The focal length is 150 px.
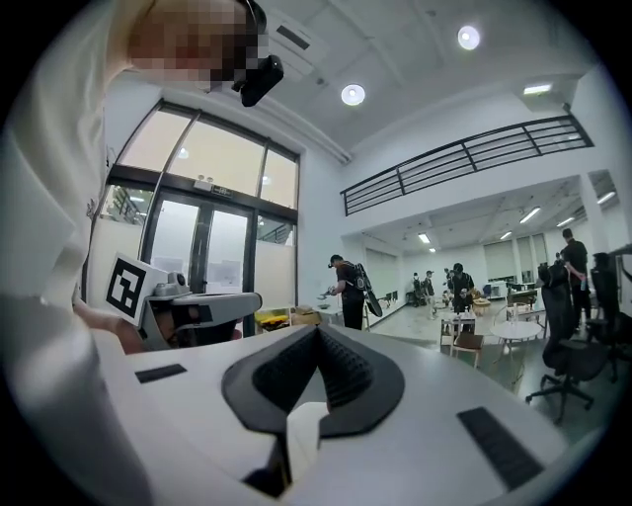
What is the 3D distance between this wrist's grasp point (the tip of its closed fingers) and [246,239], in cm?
270.2

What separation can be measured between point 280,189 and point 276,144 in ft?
4.26

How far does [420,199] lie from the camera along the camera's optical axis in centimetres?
246.2

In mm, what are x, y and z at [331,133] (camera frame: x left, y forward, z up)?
(-414, 3957, 3695)

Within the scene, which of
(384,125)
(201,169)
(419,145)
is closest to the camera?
(201,169)

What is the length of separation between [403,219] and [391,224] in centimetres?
32.8

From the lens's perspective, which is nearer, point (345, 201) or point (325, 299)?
point (325, 299)

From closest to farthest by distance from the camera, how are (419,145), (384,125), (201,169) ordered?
(201,169)
(419,145)
(384,125)

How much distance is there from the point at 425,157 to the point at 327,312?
147.93 inches

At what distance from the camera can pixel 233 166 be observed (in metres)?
2.52

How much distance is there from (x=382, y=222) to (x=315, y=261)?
167.3 centimetres

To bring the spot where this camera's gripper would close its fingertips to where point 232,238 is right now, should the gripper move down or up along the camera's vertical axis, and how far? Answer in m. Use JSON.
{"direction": "up", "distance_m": 0.269}

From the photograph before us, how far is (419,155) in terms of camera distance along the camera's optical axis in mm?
2564

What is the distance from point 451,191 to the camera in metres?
2.01

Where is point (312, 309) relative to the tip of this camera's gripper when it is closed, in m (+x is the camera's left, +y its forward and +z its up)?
(0.091, 2.412, -0.977)

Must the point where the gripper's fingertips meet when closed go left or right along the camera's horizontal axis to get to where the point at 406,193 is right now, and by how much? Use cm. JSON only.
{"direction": "right", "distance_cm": 188.8}

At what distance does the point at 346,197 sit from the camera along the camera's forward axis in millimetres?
4066

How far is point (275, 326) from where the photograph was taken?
2322 mm

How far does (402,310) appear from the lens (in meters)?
5.91

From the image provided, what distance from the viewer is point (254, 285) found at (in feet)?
8.23

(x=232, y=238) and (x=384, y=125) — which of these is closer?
(x=232, y=238)

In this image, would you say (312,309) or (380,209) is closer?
(312,309)

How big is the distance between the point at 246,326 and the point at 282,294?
0.92m

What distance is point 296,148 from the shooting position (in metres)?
3.44

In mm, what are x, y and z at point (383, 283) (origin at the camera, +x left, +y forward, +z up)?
(-2656, 5680, -1287)

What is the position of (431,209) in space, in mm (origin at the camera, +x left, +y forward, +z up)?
(-2078, 2301, 781)

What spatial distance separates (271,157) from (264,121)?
89.4cm
